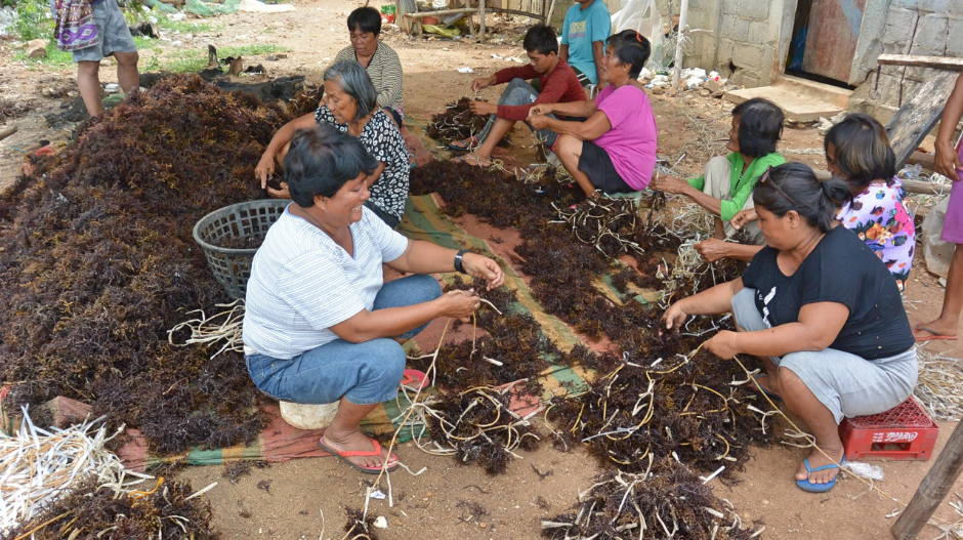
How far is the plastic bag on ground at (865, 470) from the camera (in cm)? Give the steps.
Endpoints: (842, 466), (884, 474)
Physical size ≈ 17.1 cm
Size in the image = √((884 − 842)² + (474 − 466)²) = 43 px
Focal length ≈ 650 px
Distance = focal length × physical size / size in the image = 650 × 17.1 / 43 = 258.5 cm
